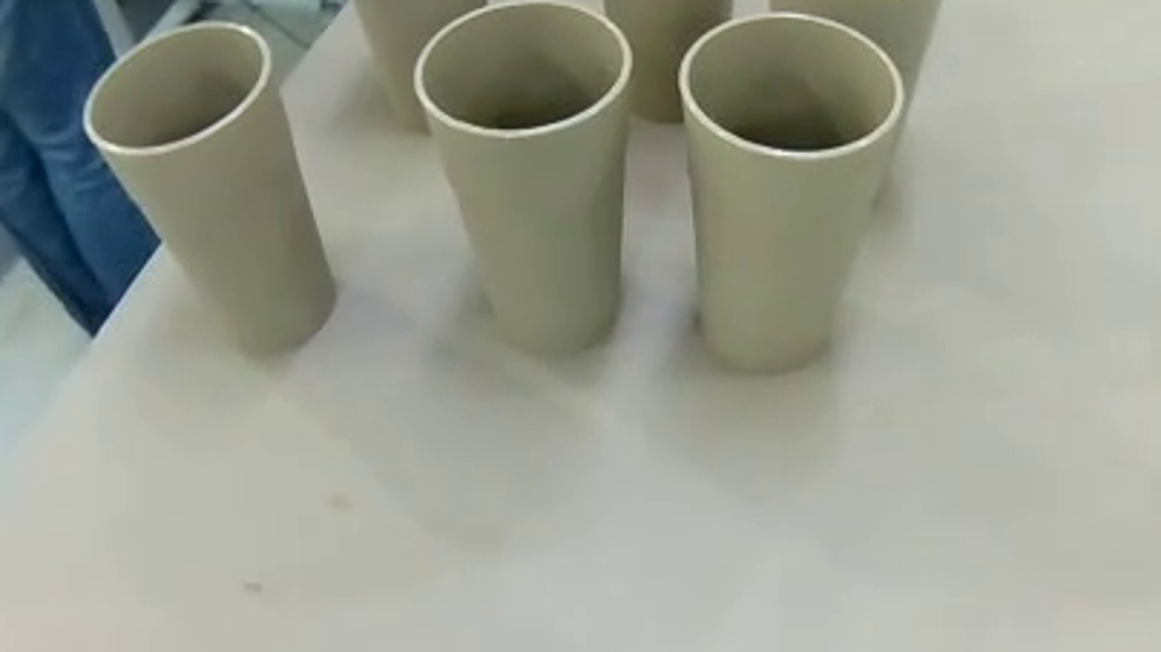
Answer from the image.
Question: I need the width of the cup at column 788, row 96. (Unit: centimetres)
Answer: 7.4 cm

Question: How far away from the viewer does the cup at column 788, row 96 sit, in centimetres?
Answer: 43.2 cm, roughly.

